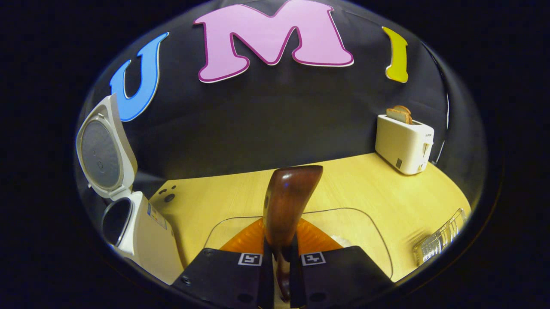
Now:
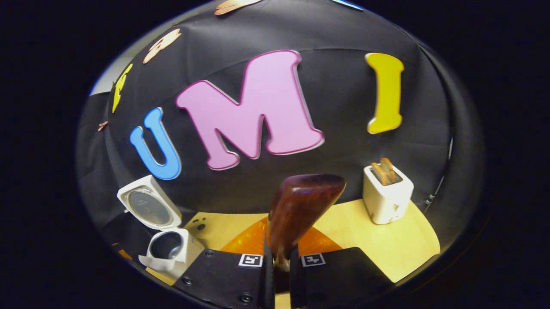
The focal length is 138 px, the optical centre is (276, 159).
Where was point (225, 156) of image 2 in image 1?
[231, 61]
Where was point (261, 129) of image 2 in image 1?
[289, 38]
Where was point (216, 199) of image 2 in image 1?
[194, 148]
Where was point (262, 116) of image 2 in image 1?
[294, 27]
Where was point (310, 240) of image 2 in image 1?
on the gripper
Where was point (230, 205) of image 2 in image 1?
[211, 158]
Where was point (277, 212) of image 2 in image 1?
on the gripper
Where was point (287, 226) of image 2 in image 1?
on the gripper
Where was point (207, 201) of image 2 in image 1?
[179, 154]
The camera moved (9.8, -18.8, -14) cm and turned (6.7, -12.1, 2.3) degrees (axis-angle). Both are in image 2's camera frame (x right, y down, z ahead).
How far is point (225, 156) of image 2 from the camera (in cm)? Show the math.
Match in image 1: (231, 61)
Lens distortion: too large to triangulate
Depth by eye: about 39.9 cm
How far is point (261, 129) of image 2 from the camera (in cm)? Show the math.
Match in image 1: (289, 38)
Lens distortion: too large to triangulate
Depth by eye: about 34.5 cm
